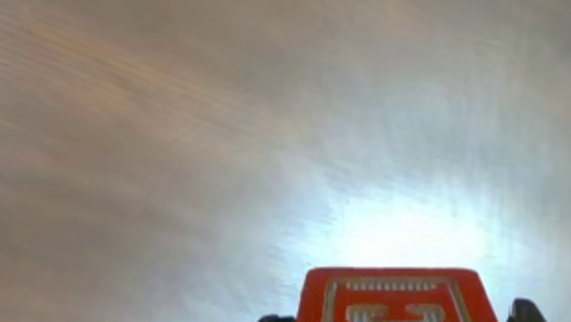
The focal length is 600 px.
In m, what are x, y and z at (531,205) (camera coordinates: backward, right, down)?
(-0.207, 0.089, 0.016)

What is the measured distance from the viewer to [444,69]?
17.4cm

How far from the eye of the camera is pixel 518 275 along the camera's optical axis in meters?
0.227

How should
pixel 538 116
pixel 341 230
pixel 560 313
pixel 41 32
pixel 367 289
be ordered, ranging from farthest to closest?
pixel 560 313, pixel 341 230, pixel 538 116, pixel 41 32, pixel 367 289

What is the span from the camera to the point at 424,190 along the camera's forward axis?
0.200m

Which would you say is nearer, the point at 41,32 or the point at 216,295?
the point at 41,32

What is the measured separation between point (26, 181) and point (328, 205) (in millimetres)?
91

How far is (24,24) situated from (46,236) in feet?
0.233

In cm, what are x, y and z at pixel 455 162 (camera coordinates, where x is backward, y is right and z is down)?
(-19.4, 5.7, 0.1)

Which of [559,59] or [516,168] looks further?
[516,168]

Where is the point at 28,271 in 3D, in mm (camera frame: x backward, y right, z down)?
(-210, -82, 36)

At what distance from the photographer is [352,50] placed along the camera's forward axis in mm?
170

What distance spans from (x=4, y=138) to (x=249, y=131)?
0.067 metres

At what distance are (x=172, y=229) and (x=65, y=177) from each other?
36mm

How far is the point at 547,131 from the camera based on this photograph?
0.620ft

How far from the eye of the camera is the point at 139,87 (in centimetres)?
17.4

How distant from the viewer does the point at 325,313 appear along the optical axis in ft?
0.283

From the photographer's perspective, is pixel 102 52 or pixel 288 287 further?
pixel 288 287

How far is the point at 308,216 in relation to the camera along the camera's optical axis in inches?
8.02

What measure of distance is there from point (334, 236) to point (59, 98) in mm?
96

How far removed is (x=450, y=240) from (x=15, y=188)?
0.467 feet

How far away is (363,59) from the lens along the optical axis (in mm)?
172

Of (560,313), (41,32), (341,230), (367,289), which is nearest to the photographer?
(367,289)
